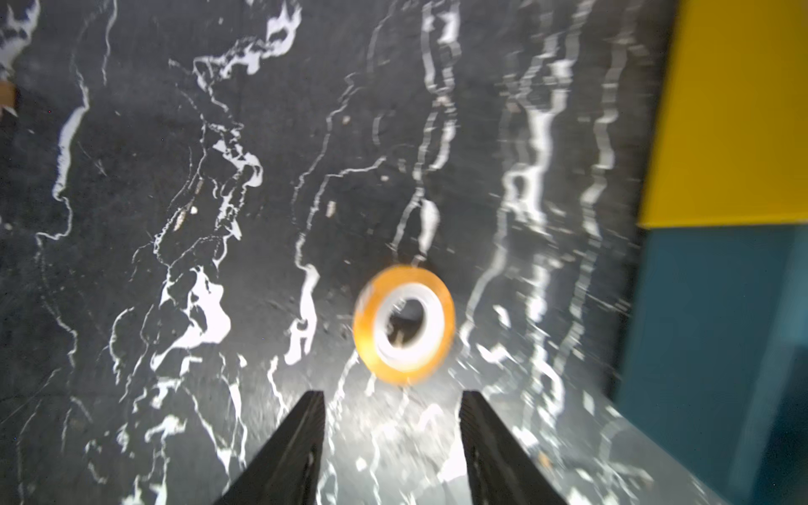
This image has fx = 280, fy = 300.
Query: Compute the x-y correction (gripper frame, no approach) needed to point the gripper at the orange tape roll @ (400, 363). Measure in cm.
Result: Right 0.2 centimetres; down 3.2 centimetres
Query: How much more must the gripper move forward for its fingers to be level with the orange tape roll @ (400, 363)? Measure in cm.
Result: Roughly 4.5 centimetres
